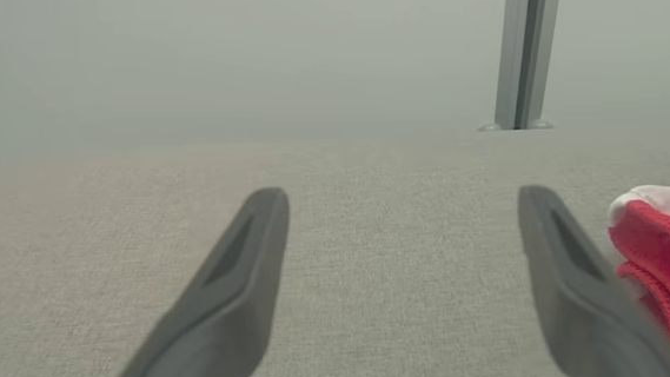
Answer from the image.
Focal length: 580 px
<question>is the surface at (61, 216) nearer to camera compared to the surface at (178, 134)
True or false?</question>
<answer>True</answer>
<question>Please determine how far apart the surface at (342, 86) and the surface at (176, 120) are. Answer in inches. Roughly is fine. Reply in plain English.</question>
<answer>The distance separating the surface at (342, 86) and the surface at (176, 120) is roughly 9 inches.</answer>
<question>Which one is deeper in the image, the surface at (342, 86) or the surface at (148, 183)? Reply in plain English.</question>
<answer>Of the surface at (148, 183) and the surface at (342, 86), the more remote from the camera is the surface at (342, 86).</answer>
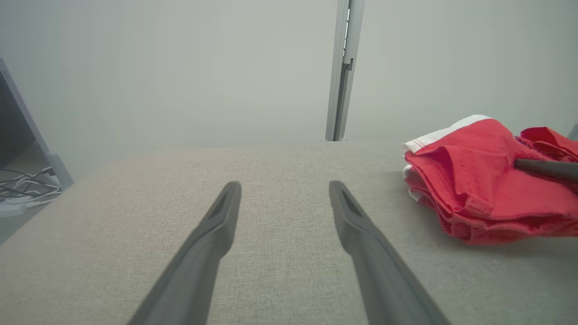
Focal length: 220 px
<question>is the surface at (302, 136) nearer to camera compared to the surface at (246, 71)
True or false?</question>
<answer>False</answer>
<question>Please determine how far apart the surface at (246, 71) and the surface at (341, 162) are. Answer in inches. Roughly is fine. Reply in plain English.</question>
<answer>The distance separating the surface at (246, 71) and the surface at (341, 162) is roughly 18 inches.</answer>
<question>Which one is deeper in the image, the surface at (63, 312) or the surface at (379, 201)? Reply in plain English.</question>
<answer>Of the surface at (379, 201) and the surface at (63, 312), the more remote from the camera is the surface at (379, 201).</answer>
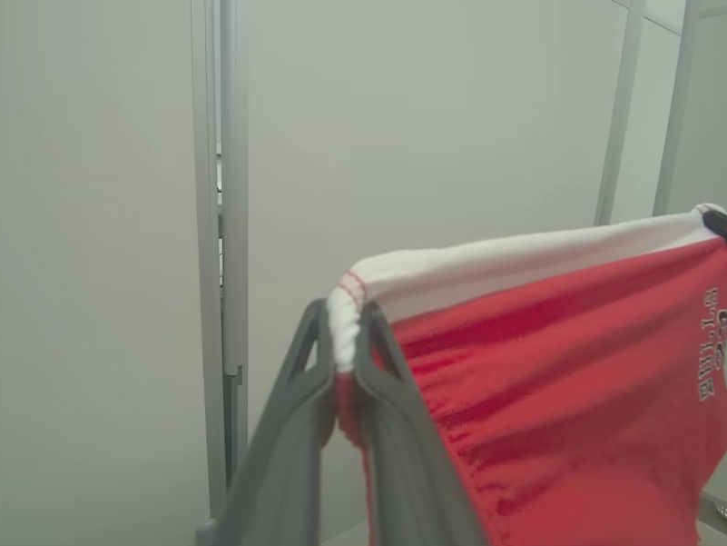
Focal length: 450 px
<question>Please determine how far apart the surface at (118, 176) and the surface at (590, 151) are. Answer in inches. Roughly is fine. Reply in plain English.</question>
<answer>The distance separating the surface at (118, 176) and the surface at (590, 151) is roughly 40 inches.</answer>
<question>Which one is deeper in the image, the surface at (590, 151) or the surface at (229, 143)? Reply in plain English.</question>
<answer>Of the surface at (229, 143) and the surface at (590, 151), the more remote from the camera is the surface at (590, 151).</answer>
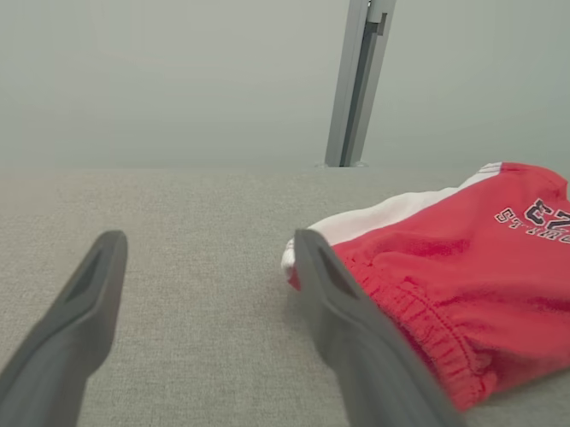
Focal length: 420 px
<question>Please determine how far apart the surface at (418, 388) and the surface at (265, 243) are. Answer in inches. Roughly is fine. Reply in plain English.</question>
<answer>The distance separating the surface at (418, 388) and the surface at (265, 243) is roughly 10 inches.</answer>
<question>Which one is deeper in the image, the surface at (493, 151) or the surface at (113, 88)? Reply in plain English.</question>
<answer>Of the surface at (113, 88) and the surface at (493, 151), the more remote from the camera is the surface at (493, 151).</answer>
